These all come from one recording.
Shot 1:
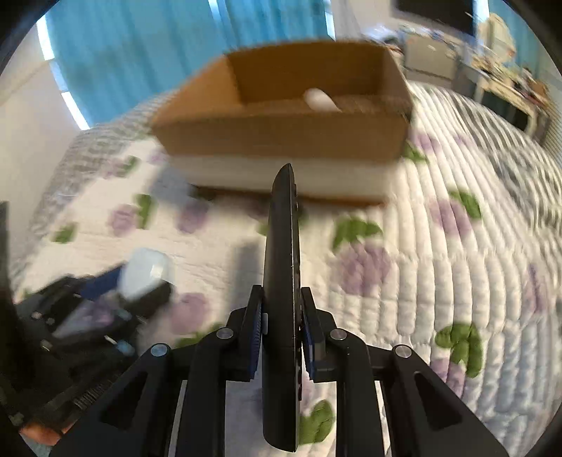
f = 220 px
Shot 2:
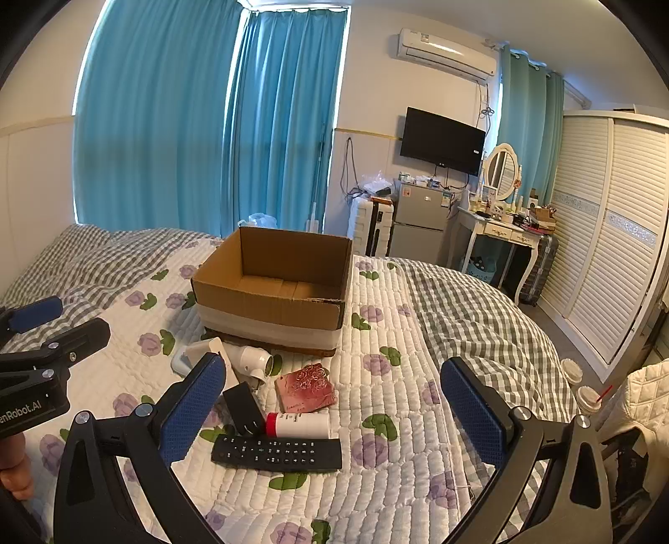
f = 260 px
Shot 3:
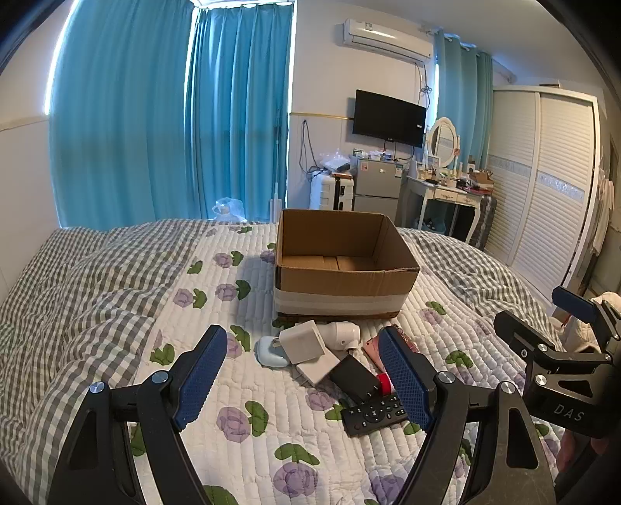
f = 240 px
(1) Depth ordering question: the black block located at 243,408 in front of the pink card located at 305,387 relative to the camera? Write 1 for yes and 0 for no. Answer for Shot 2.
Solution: 1
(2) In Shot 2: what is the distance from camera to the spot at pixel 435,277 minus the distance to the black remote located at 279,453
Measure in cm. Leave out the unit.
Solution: 33.1
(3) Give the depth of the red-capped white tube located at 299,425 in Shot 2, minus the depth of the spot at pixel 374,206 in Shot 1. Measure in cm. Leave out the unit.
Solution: 8.1
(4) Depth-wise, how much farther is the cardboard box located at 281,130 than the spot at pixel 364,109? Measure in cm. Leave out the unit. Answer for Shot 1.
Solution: 2.8
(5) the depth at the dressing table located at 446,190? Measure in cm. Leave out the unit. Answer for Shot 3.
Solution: 172.5
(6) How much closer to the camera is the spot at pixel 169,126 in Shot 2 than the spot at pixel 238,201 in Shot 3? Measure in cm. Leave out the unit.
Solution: 95.5
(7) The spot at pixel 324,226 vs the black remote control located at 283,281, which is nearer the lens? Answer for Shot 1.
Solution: black remote control located at 283,281
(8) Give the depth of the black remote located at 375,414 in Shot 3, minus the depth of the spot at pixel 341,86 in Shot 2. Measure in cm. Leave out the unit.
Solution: -145.0
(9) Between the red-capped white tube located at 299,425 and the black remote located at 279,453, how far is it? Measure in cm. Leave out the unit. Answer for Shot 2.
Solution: 4.3
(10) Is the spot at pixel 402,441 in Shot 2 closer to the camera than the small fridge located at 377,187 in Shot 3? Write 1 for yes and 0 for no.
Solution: 1
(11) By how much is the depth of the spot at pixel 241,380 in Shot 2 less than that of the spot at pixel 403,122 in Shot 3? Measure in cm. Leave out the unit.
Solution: 145.6
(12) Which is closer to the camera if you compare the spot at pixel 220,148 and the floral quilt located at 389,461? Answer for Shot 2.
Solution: floral quilt located at 389,461
